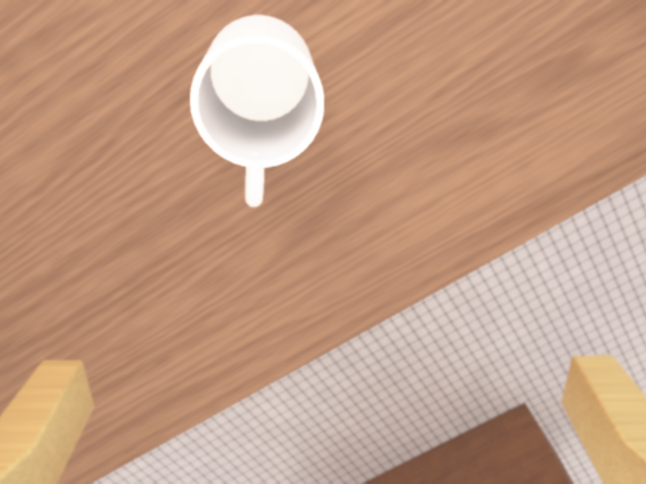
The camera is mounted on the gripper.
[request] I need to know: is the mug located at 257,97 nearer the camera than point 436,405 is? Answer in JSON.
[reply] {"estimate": true}
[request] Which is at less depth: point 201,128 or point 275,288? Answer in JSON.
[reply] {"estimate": "point 201,128"}
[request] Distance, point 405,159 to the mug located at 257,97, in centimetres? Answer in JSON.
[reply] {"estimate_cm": 11.0}
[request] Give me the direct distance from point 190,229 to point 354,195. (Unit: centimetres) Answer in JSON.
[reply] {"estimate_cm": 11.9}
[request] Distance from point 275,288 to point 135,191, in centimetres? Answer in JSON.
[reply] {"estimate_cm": 12.4}
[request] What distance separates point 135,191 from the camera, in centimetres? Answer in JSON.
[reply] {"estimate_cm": 39.8}
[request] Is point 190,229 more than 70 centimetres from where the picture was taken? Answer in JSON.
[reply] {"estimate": false}
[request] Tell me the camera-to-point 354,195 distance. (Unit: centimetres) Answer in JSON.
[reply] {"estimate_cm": 41.3}
